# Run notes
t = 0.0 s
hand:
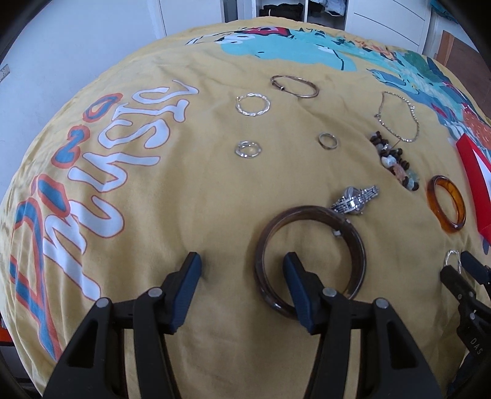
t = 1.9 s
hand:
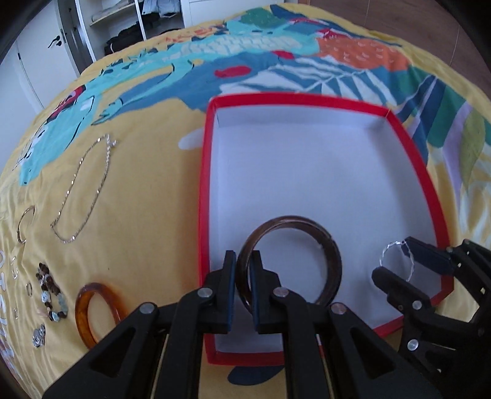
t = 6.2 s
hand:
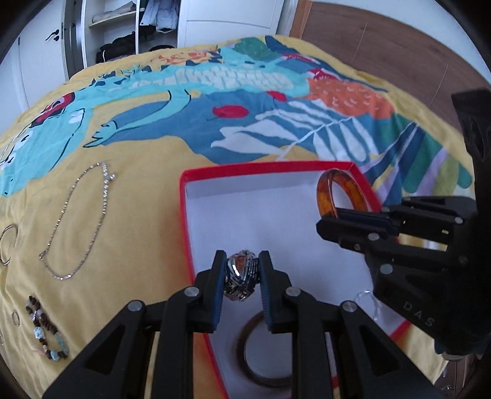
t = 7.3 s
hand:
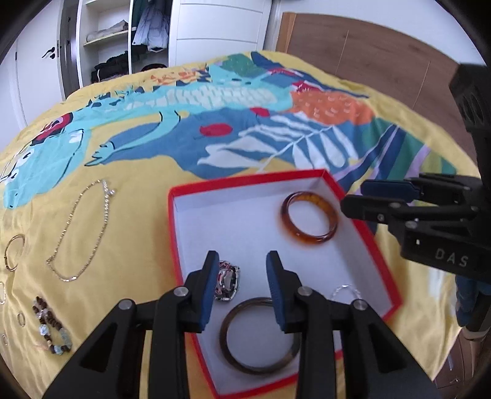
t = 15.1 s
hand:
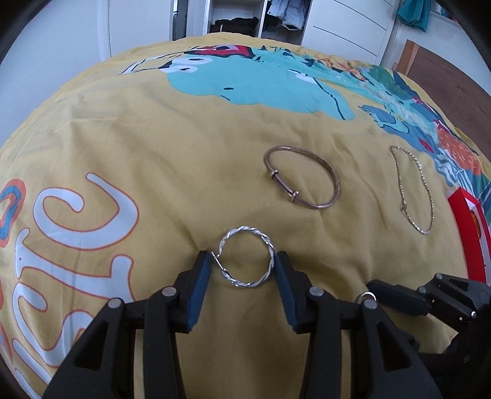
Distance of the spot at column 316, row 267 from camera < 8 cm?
No

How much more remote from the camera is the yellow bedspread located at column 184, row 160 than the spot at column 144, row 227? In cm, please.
About 3.4 cm

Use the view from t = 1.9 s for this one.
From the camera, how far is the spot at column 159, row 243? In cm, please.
About 13.4 cm

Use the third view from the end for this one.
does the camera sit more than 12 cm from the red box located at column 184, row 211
Yes

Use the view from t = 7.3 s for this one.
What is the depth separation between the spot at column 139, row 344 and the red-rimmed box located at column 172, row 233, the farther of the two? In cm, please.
About 10.4 cm

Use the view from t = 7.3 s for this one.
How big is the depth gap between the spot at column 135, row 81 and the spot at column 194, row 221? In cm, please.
About 40.0 cm

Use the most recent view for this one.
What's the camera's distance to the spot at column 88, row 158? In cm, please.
About 11.9 cm

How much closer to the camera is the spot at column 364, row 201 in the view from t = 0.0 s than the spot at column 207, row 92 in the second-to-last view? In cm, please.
34.6 cm

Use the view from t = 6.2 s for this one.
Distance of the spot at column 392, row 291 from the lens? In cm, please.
About 6.1 cm

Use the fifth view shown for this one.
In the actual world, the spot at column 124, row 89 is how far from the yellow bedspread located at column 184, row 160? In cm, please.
About 20.5 cm

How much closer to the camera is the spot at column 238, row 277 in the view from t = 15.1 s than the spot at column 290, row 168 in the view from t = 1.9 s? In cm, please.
6.4 cm

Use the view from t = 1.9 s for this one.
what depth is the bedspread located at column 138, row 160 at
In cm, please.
About 17.2 cm

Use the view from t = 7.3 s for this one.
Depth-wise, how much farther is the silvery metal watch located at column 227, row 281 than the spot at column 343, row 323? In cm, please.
About 10.2 cm

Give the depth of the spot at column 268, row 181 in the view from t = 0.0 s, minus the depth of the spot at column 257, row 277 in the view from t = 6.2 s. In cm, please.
3.0 cm

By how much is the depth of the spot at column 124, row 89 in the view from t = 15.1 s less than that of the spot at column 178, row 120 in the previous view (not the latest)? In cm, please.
14.7 cm

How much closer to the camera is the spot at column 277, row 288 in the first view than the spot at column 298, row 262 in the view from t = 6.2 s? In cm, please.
6.5 cm

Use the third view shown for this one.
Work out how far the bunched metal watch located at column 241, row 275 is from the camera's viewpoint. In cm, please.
About 10.2 cm

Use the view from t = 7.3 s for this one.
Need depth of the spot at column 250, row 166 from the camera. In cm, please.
About 27.3 cm

